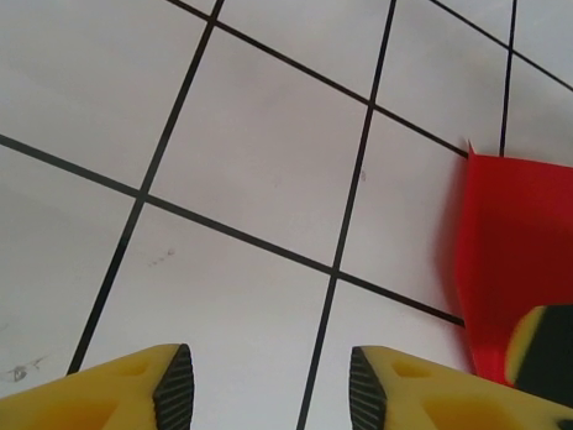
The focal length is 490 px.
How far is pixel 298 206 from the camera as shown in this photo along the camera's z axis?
242mm

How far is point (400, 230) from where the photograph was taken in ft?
0.876

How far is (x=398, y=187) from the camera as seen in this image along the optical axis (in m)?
0.272

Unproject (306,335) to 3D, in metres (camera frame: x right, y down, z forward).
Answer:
(0.009, 0.055, 0.229)

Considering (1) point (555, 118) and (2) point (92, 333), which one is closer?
(2) point (92, 333)

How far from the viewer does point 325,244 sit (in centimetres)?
24.4

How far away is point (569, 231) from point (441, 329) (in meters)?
0.102

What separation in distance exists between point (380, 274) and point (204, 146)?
0.363ft

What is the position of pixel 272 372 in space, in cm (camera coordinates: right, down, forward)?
(-0.6, 6.9, 21.8)

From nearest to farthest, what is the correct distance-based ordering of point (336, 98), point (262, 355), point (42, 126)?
point (42, 126)
point (262, 355)
point (336, 98)

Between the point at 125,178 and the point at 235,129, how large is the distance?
59 millimetres

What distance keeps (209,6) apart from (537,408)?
0.758ft

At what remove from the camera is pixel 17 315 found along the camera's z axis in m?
0.179

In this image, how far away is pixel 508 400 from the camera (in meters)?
0.071

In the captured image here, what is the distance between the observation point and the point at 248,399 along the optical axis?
211mm

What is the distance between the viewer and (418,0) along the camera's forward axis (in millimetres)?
313

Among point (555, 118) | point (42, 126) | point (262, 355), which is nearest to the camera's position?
point (42, 126)

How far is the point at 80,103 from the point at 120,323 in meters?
0.095

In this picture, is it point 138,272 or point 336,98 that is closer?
point 138,272

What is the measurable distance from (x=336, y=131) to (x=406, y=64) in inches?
2.93

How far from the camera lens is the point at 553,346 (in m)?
0.194

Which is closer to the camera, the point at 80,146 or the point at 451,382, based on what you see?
the point at 451,382

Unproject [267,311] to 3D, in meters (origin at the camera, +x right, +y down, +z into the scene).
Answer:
(-0.009, 0.044, 0.223)
